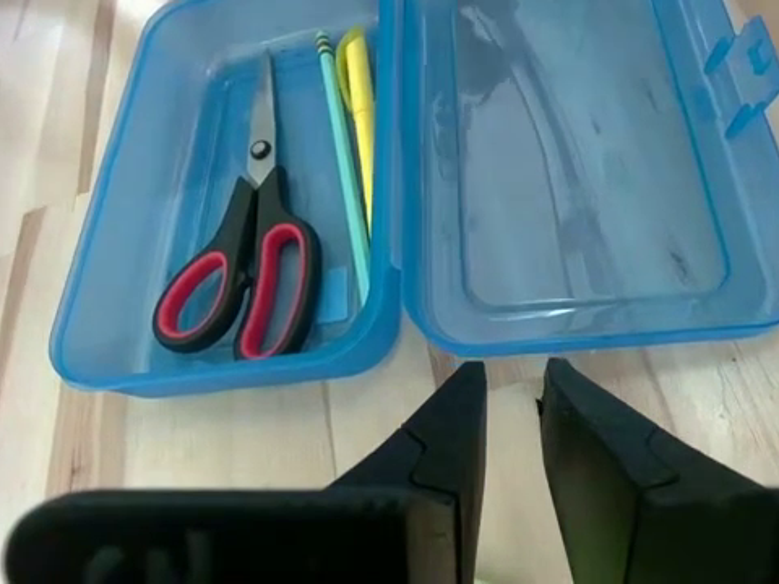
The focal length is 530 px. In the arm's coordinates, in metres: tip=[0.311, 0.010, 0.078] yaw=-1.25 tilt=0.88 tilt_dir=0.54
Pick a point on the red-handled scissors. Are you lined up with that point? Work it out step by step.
Red-handled scissors: pixel (242, 263)
Going straight down, the gripper lands at: (550, 460)
Offset right in the picture: about -0.123 m
Offset up in the picture: about 0.085 m
Picture right, in the arm's axes = (cos(yaw), sin(yaw)) = (cos(-1.25), sin(-1.25)) = (0.315, -0.949)
Picture up, in the arm's axes = (-sin(yaw), cos(yaw)) = (0.949, 0.315)
Move = offset right * picture right + offset up * picture up = -0.123 * (0.315, -0.949) + 0.085 * (0.949, 0.315) = (0.042, 0.144) m
Target = tip + move = (0.311, 0.010) + (0.042, 0.144) = (0.353, 0.154) m
Distance to move = sqrt(0.042^2 + 0.144^2) = 0.150 m
Lined up (within 0.02 m)? 0.150 >= 0.02, so no
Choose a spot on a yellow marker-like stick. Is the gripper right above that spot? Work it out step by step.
Yellow marker-like stick: pixel (362, 101)
Going straight down, the gripper lands at: (550, 460)
Offset right in the picture: about -0.074 m
Offset up in the picture: about 0.168 m
Picture right, in the arm's axes = (cos(yaw), sin(yaw)) = (cos(-1.25), sin(-1.25)) = (0.315, -0.949)
Picture up, in the arm's axes = (-sin(yaw), cos(yaw)) = (0.949, 0.315)
Move = offset right * picture right + offset up * picture up = -0.074 * (0.315, -0.949) + 0.168 * (0.949, 0.315) = (0.136, 0.123) m
Target = tip + move = (0.311, 0.010) + (0.136, 0.123) = (0.447, 0.133) m
Distance to move = sqrt(0.136^2 + 0.123^2) = 0.183 m
Lined up (within 0.02 m)? 0.183 >= 0.02, so no
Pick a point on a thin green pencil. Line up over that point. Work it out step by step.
Thin green pencil: pixel (341, 150)
Going straight down, the gripper lands at: (550, 460)
Offset right in the picture: about -0.083 m
Offset up in the picture: about 0.143 m
Picture right, in the arm's axes = (cos(yaw), sin(yaw)) = (cos(-1.25), sin(-1.25)) = (0.315, -0.949)
Picture up, in the arm's axes = (-sin(yaw), cos(yaw)) = (0.949, 0.315)
Move = offset right * picture right + offset up * picture up = -0.083 * (0.315, -0.949) + 0.143 * (0.949, 0.315) = (0.110, 0.124) m
Target = tip + move = (0.311, 0.010) + (0.110, 0.124) = (0.421, 0.134) m
Distance to move = sqrt(0.110^2 + 0.124^2) = 0.166 m
Lined up already (within 0.02 m)? 0.166 >= 0.02, so no
